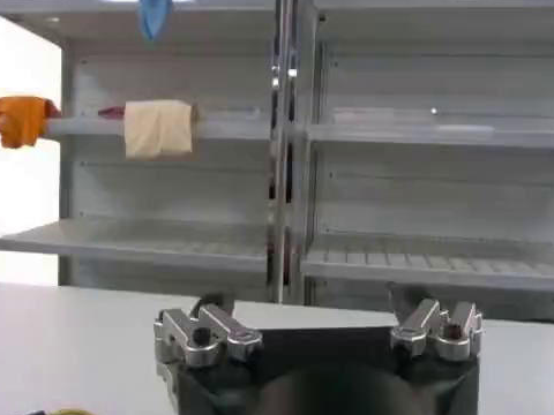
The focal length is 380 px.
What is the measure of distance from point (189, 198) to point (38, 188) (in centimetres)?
86.4

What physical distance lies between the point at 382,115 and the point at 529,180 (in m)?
0.547

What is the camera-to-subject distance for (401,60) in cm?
130.7

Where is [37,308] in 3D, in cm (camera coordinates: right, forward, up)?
(-33.7, 55.9, -14.3)

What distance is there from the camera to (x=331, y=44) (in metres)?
1.349

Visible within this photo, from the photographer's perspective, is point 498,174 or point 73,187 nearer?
point 498,174

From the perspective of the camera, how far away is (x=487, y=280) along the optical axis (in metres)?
0.954

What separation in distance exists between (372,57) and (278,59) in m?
0.576

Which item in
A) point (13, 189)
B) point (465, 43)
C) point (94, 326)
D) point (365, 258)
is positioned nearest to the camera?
point (94, 326)

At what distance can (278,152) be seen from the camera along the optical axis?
0.919 metres

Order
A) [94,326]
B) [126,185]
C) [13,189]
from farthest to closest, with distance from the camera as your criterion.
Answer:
[13,189], [126,185], [94,326]

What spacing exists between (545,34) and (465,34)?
0.240 metres

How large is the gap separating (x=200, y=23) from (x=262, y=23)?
0.198m

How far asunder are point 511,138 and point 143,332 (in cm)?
93.9

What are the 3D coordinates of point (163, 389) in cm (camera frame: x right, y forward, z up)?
(-11.0, 37.6, -17.7)

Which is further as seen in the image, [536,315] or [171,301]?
[536,315]

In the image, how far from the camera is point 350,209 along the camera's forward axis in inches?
54.18

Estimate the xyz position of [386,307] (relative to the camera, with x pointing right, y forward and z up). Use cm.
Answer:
(39.7, 135.6, -36.2)

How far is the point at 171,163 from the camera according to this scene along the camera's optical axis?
4.874 ft

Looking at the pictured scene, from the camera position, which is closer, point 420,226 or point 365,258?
point 365,258

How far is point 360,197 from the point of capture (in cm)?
136.4

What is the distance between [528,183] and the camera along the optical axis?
1241 millimetres

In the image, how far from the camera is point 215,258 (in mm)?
1099
